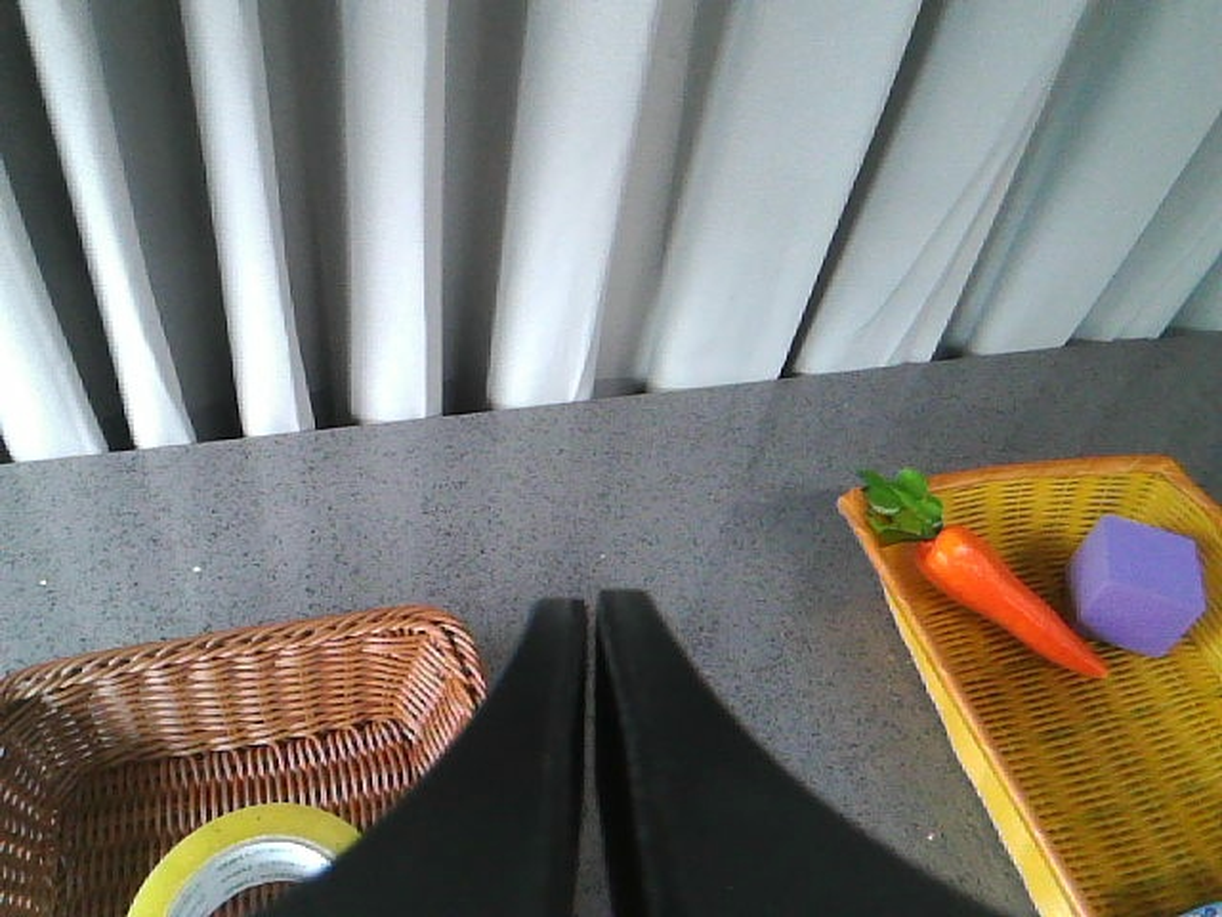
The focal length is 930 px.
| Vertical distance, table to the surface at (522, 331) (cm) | 7.1 |
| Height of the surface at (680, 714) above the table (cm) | 44.1 |
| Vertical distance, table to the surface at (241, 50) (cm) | 28.7 |
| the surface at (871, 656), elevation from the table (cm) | 0.0 |
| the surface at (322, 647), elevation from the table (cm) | 6.4 |
